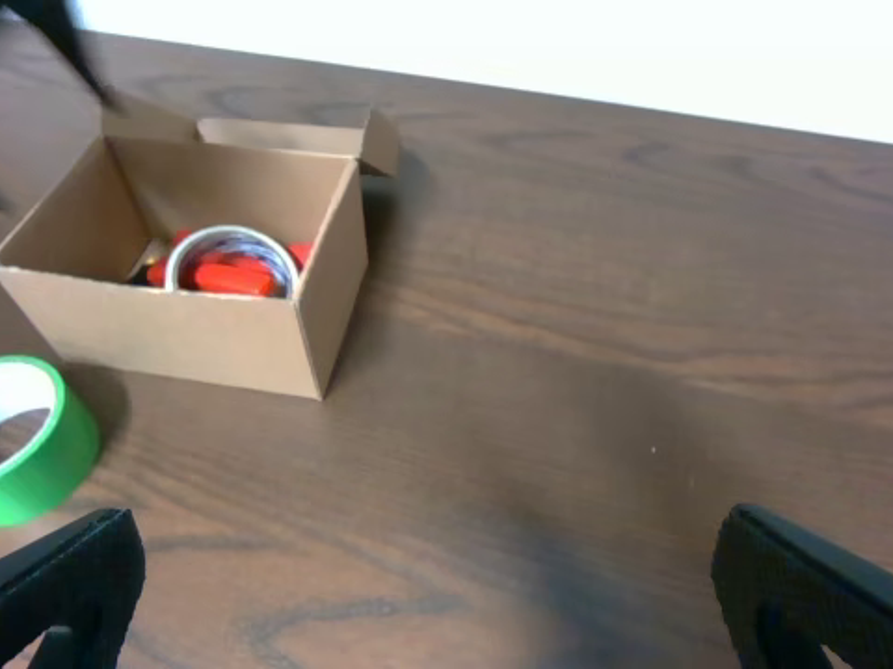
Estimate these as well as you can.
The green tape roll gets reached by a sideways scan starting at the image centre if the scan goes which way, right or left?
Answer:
Left.
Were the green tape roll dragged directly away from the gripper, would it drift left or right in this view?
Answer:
Left.
